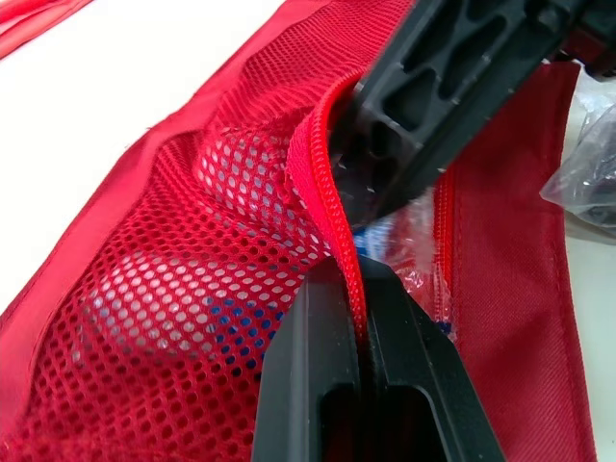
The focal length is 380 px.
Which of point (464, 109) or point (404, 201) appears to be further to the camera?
point (404, 201)

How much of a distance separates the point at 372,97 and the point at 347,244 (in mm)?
35

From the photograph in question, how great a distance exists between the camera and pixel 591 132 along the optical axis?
14.9 cm

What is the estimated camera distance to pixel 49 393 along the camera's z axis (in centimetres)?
9.2

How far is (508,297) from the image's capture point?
4.35 inches

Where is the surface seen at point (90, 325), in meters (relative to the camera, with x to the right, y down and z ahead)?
(-0.058, 0.024, 0.099)

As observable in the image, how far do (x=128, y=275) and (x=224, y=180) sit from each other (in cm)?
4.1

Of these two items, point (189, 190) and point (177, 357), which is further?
point (189, 190)

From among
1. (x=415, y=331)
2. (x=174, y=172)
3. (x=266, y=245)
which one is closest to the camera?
(x=415, y=331)

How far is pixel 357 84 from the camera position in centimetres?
8.5

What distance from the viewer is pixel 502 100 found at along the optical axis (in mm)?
81

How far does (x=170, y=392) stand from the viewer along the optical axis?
8.8cm

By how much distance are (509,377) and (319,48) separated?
0.454 ft

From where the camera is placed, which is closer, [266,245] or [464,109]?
[464,109]

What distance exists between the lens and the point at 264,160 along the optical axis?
12.0 cm

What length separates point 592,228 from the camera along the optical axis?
5.07 inches

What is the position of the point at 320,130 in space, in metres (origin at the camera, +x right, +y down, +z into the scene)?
(0.002, -0.022, 0.081)

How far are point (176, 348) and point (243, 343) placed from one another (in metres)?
0.017

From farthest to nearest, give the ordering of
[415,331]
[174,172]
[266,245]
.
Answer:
1. [174,172]
2. [266,245]
3. [415,331]

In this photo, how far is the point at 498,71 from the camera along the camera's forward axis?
0.255 ft

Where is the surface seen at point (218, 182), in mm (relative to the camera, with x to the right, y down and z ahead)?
(-30, -17, 124)

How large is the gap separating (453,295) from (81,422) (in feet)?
0.330

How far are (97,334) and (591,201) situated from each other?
16.5 cm
